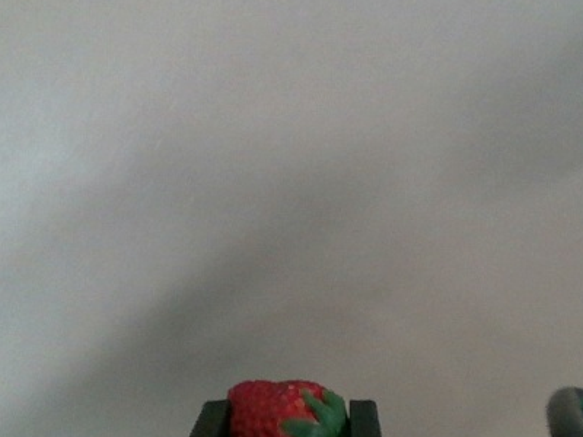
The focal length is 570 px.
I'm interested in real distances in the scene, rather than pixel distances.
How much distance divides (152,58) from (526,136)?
192 mm

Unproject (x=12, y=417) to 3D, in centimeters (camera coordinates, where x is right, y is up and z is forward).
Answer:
(-17.9, -12.8, 37.2)

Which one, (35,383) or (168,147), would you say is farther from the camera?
(35,383)

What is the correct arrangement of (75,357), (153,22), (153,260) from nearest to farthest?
(153,22), (153,260), (75,357)

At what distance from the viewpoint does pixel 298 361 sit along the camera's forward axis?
33.8 centimetres

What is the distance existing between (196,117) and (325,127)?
2.62 inches

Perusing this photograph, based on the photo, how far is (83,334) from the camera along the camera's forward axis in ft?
1.131

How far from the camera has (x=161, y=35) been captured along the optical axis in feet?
0.923

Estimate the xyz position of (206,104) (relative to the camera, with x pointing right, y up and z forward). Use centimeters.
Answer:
(-4.3, 5.8, 29.0)

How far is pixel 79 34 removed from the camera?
0.935 ft

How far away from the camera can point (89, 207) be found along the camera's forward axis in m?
0.315

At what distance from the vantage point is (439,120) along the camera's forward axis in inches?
11.05

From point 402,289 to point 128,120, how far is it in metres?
0.173

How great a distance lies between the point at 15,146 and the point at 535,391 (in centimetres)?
32.6

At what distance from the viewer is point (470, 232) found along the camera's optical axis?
298 mm

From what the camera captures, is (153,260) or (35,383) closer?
(153,260)

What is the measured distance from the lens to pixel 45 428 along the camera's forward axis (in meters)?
0.373

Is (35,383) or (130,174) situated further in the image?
(35,383)

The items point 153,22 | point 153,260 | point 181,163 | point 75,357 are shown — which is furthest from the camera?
point 75,357

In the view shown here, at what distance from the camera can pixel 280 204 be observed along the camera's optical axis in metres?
0.304

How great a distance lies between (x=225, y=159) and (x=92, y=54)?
83 mm

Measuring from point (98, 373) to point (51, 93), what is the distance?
0.556 feet

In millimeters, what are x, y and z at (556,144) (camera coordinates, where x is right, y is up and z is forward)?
(135, 38, 279)
